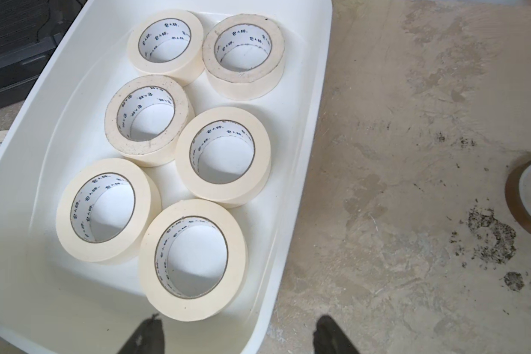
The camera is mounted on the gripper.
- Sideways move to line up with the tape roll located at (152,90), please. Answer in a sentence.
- Measured sideways from the fingers, the position of the tape roll located at (152,90) is 5 inches left.
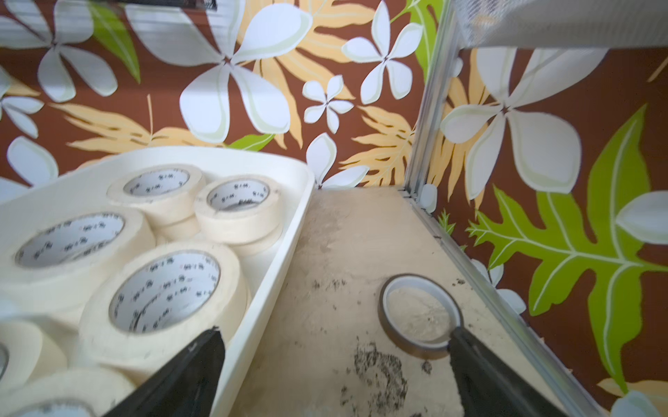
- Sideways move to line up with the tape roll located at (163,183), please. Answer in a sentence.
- Measured sideways from the fingers, the position of the tape roll located at (163,183) is 11 inches left.
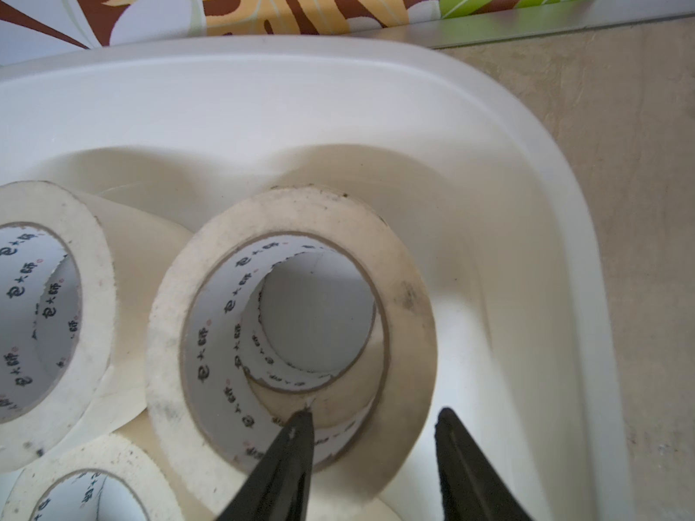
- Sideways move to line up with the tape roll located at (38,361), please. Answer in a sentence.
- Measured sideways from the fingers, the position of the tape roll located at (38,361) is 7 inches left.
